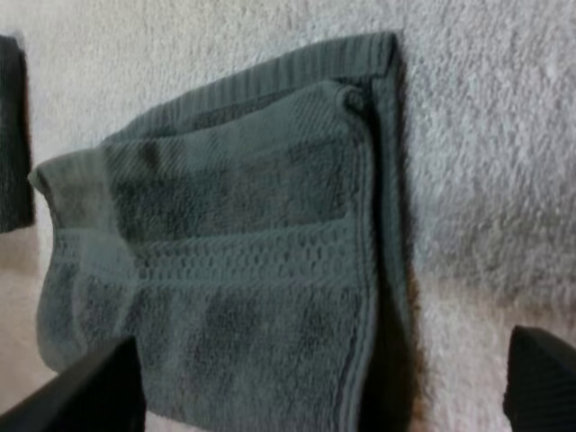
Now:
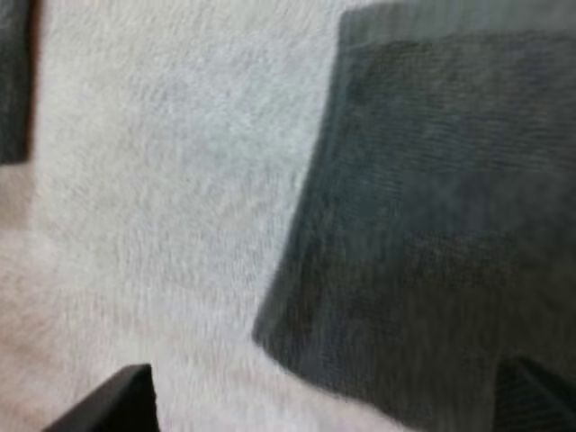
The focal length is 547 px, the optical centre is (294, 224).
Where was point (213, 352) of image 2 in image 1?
hidden
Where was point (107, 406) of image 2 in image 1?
on the gripper
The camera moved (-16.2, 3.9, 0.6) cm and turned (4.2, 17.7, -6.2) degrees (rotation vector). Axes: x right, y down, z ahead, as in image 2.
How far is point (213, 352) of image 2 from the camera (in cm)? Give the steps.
In image 1: hidden, so can't triangulate
Depth ~ 27.9 cm
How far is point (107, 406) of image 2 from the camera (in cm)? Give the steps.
In image 1: it moves with the camera, so can't triangulate
Depth ~ 7.2 cm
